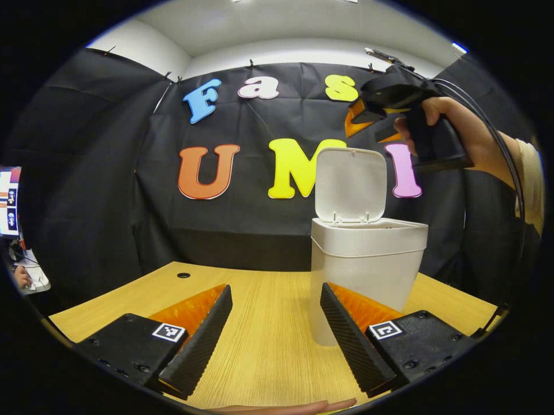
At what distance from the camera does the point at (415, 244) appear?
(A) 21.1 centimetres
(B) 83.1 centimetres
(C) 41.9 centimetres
A
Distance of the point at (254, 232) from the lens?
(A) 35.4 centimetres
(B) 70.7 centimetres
B
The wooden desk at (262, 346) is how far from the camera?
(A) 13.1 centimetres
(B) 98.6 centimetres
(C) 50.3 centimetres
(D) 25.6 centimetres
D
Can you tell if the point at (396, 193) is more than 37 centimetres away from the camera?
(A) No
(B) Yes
B
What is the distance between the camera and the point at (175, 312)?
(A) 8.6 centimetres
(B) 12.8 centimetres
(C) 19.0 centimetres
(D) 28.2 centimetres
A
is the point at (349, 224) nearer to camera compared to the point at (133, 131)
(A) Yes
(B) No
A
